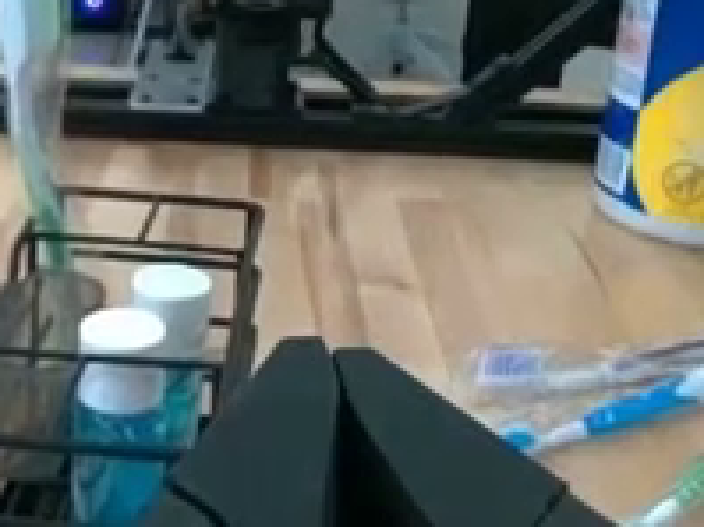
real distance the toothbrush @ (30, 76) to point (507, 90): 21 inches.
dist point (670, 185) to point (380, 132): 8 inches.
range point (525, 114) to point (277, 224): 10 inches.
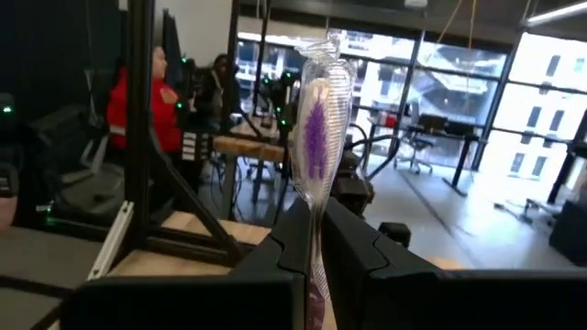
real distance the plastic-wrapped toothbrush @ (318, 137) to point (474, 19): 188 inches.
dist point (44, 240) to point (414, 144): 165 inches.
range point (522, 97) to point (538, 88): 9 inches.
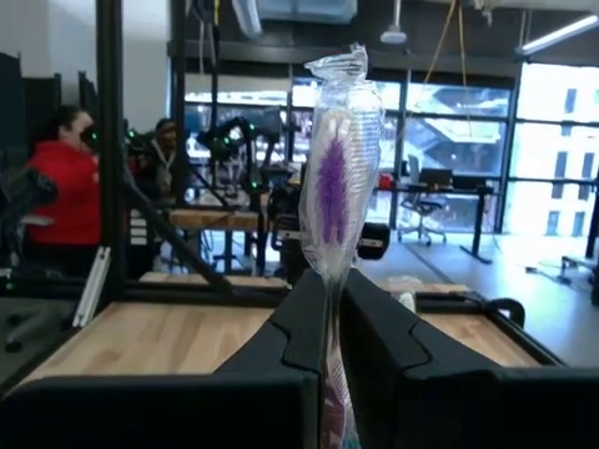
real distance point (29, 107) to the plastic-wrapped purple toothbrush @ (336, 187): 159 inches.
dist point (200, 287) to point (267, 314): 6 inches.
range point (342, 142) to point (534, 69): 209 inches.
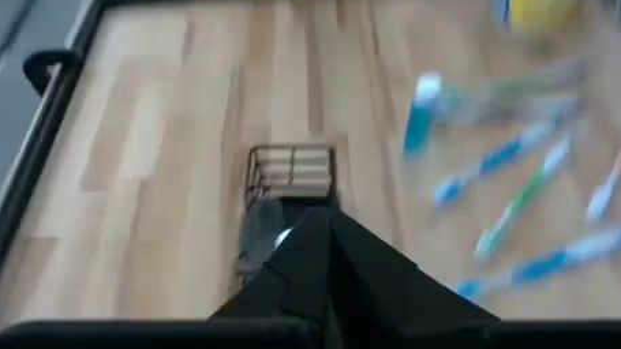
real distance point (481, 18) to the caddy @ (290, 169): 17 inches.
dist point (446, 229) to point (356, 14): 17 inches.
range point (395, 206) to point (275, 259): 18 inches.
